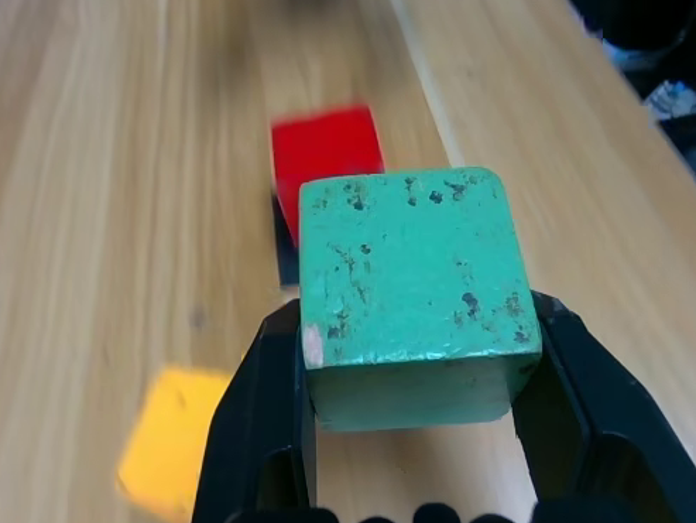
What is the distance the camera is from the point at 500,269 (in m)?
0.100

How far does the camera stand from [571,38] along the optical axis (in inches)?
11.63

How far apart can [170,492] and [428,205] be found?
3.99 inches

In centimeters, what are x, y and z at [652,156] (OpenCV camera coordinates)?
(13.0, -4.5, 24.2)

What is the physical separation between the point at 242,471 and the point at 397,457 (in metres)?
0.113

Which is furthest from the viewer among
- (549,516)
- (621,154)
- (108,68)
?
(108,68)

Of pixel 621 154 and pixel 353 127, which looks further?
pixel 621 154

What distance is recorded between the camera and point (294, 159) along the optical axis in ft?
0.690

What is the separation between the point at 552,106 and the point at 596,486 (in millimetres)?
221

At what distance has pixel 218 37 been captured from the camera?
0.339m

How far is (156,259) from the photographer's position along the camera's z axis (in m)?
0.242

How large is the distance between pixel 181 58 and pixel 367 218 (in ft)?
0.886

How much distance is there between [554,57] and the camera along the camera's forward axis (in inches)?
11.37

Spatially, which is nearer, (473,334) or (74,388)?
(473,334)

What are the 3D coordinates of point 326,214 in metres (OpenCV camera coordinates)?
(-0.004, -0.009, 0.109)

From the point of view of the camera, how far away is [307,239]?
10.6cm

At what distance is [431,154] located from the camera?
259 millimetres

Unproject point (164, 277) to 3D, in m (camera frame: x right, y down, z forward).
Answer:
(-0.078, 0.007, 0.236)

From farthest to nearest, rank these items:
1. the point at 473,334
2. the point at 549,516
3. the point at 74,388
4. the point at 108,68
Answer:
the point at 108,68 → the point at 74,388 → the point at 473,334 → the point at 549,516

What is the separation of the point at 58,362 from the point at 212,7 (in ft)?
0.815

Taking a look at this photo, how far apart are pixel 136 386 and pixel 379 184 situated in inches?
5.60

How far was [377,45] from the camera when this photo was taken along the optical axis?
1.029ft
